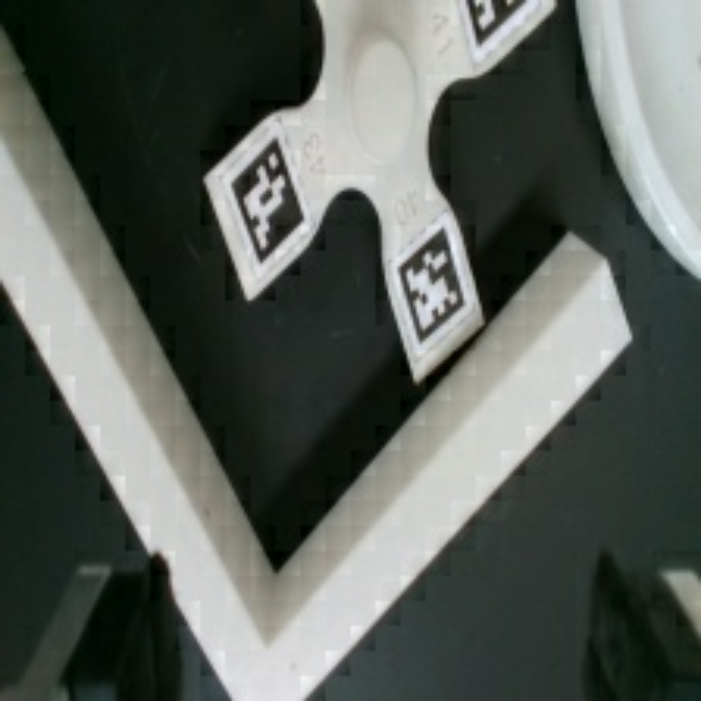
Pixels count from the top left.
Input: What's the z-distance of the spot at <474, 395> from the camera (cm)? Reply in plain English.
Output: Estimated at 19.0cm.
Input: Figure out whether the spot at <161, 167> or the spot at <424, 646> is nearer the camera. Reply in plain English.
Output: I'd say the spot at <161, 167>.
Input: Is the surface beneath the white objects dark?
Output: Yes, the surface is dark.
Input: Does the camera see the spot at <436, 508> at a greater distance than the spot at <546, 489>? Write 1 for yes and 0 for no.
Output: 0
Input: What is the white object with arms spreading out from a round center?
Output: It is a cross-shaped part, possibly a base, with square markers on its arms.
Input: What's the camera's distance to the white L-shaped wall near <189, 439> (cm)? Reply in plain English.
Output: Around 20.1cm.
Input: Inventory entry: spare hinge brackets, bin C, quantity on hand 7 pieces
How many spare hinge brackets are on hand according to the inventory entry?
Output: 7 pieces
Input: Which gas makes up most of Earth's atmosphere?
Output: Nitrogen
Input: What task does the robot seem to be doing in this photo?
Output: It seems to be assembling something from white parts.
